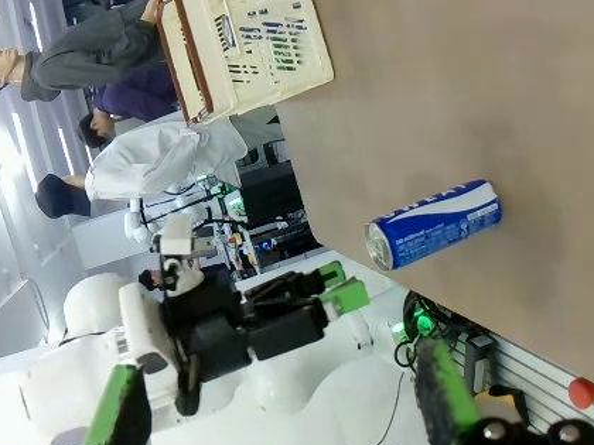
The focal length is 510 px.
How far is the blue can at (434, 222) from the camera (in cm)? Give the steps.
Physical size ≈ 14.0 cm
Endpoints: (368, 252), (497, 196)
Apparent size = √((497 - 368)² + (252 - 196)²) = 141 px
Depth = focal length × physical size / apparent size = 510 × 14.0 / 141 = 50.6 cm
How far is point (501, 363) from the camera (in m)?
0.804
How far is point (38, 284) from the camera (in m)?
4.000
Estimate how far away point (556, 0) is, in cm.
31.7
